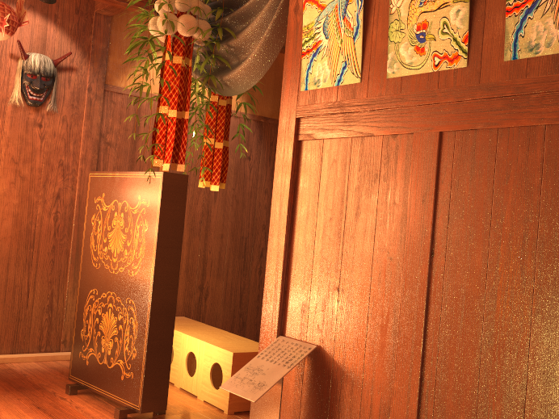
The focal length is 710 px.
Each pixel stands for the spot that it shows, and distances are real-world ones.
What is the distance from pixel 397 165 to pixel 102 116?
10.1 feet

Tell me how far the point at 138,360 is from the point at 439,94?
2.07 m

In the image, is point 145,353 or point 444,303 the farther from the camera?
point 145,353

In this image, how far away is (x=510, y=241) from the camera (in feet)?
7.24

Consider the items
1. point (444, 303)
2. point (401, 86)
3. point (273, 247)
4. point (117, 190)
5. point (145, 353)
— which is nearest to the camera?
point (444, 303)

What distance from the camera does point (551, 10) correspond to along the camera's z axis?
2.11 m

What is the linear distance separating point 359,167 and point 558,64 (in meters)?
0.92

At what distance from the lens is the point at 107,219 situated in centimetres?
400

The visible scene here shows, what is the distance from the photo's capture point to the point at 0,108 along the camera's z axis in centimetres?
474

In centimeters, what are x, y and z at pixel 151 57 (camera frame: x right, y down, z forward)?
(-64, -77, 365)

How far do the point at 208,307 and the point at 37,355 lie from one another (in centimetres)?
137

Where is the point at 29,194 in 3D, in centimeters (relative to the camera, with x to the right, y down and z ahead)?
(-166, -10, 487)

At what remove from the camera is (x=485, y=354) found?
2248mm

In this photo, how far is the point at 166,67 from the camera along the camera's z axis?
3777 mm

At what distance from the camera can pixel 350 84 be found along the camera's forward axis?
2.84 metres

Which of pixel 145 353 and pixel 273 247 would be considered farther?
pixel 145 353

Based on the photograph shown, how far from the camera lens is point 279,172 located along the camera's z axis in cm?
317

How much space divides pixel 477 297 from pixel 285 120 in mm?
1267

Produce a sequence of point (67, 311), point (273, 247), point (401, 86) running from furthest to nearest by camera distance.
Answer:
point (67, 311) → point (273, 247) → point (401, 86)

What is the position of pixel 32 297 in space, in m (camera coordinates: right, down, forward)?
(-1.65, 0.59, 4.91)

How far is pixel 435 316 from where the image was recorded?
2424mm

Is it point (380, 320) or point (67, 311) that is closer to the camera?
point (380, 320)

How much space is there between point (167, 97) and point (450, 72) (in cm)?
178
